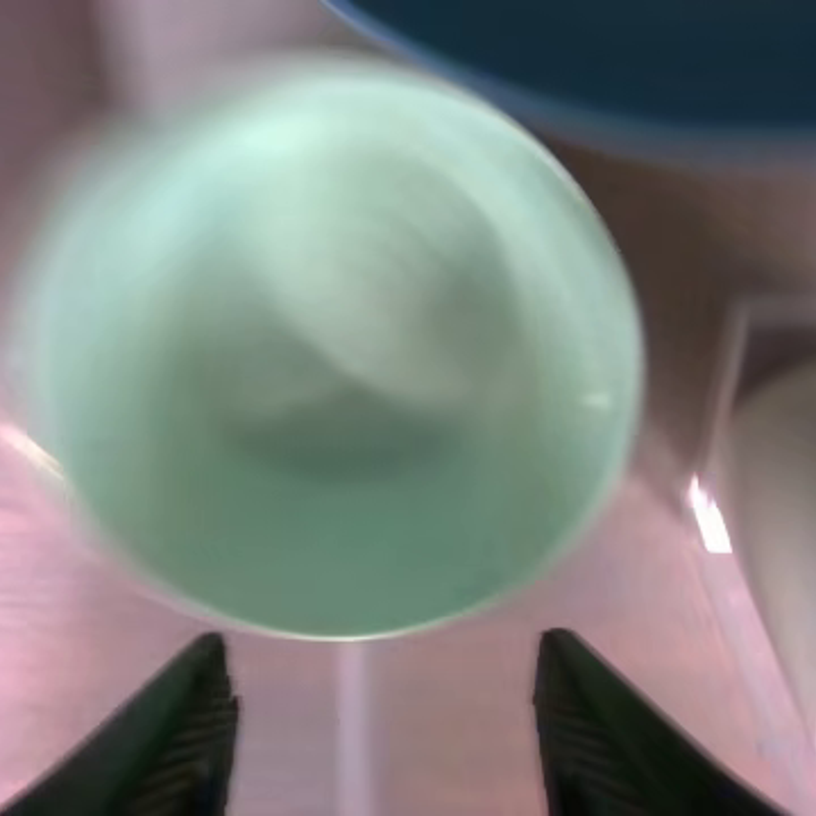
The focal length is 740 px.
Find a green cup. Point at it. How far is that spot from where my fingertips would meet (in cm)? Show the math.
Where the fingertips would meet: pixel (385, 670), depth ≈ 9.5 cm
Green cup: pixel (327, 329), depth ≈ 19.1 cm
Forward = object depth - fingertip depth = 19.1 - 9.5 = 9.6 cm
Right of the fingertips ≈ -1.6 cm
Down from the fingertips ≈ -5.4 cm
Straight-line distance = √(forward² + right² + down²) = √(9.6² + (-1.6)² + (-5.4)²) = 11.1 cm
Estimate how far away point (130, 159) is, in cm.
17.1
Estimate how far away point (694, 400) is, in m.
0.199
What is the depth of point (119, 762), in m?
0.062
